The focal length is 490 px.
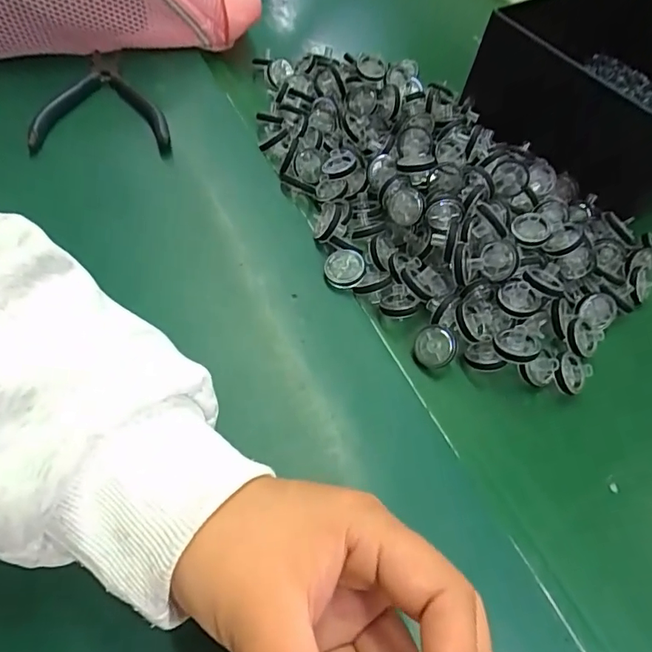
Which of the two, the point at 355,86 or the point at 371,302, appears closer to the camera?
the point at 371,302

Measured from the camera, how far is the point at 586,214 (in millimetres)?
359

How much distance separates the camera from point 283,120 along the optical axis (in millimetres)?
369

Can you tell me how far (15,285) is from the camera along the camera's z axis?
19.9cm

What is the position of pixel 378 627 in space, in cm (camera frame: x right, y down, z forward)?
(1.8, 10.2, 16.5)

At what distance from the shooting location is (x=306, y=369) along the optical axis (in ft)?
0.890

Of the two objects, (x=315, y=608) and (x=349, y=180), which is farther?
(x=349, y=180)

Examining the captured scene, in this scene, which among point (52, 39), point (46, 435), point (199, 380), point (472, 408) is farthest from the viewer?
point (52, 39)

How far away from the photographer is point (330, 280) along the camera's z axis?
0.978 feet

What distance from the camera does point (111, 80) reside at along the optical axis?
377mm

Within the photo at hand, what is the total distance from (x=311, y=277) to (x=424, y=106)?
176 millimetres

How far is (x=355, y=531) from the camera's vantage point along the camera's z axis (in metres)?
0.157

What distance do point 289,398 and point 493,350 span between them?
0.120m

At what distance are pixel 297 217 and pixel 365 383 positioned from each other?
128 mm

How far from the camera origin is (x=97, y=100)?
0.367 m

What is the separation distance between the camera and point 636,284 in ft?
1.061

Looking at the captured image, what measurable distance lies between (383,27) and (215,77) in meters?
0.693

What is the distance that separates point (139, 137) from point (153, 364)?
0.724 feet

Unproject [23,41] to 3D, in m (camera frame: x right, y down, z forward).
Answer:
(-0.236, -0.222, 0.379)

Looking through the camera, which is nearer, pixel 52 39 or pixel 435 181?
pixel 435 181

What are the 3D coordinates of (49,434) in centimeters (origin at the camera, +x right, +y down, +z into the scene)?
(-10.1, 4.0, 17.8)

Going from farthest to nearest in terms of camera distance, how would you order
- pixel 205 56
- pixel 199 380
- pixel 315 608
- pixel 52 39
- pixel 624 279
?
pixel 205 56 → pixel 52 39 → pixel 624 279 → pixel 199 380 → pixel 315 608
